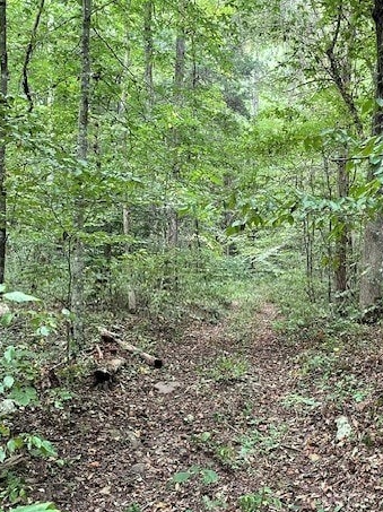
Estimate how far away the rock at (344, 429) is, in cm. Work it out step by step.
Edges: (342, 415), (342, 440)
Actual span ≈ 31.4 cm
Span in pixels = 440 - 415 = 25 px
Focal length ≈ 440 px
Distance = focal length · actual span / span in pixels = 440 · 31.4 / 25 = 552.6 cm
